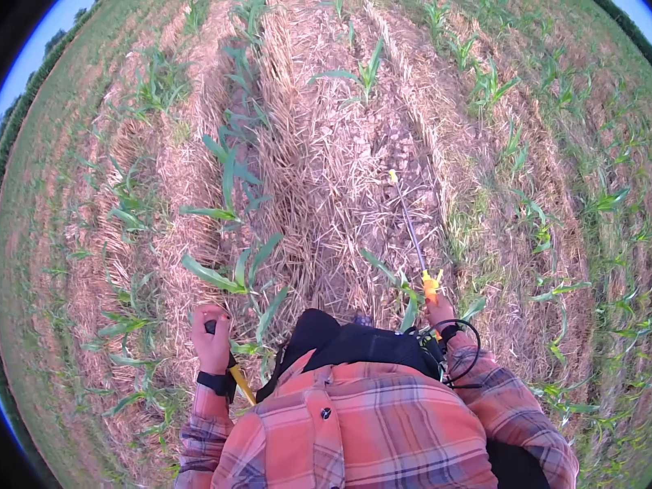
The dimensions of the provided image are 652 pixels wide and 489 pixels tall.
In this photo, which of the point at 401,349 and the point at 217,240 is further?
the point at 217,240

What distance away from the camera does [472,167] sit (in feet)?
3.917

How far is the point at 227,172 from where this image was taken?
938 millimetres

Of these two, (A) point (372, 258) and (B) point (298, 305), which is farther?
(B) point (298, 305)

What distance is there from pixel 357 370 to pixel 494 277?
115.8 cm

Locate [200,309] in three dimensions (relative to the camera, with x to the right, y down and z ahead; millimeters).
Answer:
(-206, 104, 363)

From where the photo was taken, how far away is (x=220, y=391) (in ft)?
1.086

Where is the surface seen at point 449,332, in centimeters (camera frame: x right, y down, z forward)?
(26.8, 19.4, 48.0)

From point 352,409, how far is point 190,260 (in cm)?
85.6

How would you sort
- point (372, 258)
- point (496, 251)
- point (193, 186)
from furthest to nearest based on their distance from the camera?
1. point (193, 186)
2. point (496, 251)
3. point (372, 258)

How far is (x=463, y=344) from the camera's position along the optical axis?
418 mm

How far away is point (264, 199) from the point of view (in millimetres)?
1226

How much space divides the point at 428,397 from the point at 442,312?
0.365 metres

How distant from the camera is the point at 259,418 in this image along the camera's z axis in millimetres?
212

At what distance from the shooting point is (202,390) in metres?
0.317

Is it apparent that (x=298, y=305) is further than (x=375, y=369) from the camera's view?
Yes

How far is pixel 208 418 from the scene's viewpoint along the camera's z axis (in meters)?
0.289

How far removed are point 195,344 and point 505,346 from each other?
4.659 feet

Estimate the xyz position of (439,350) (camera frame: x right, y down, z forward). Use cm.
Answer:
(24.9, 23.7, 47.9)

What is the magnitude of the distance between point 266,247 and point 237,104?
110.5 cm

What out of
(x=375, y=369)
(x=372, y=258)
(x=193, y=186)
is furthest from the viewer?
(x=193, y=186)

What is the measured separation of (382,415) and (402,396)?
0.033 metres

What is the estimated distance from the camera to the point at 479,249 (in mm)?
1146
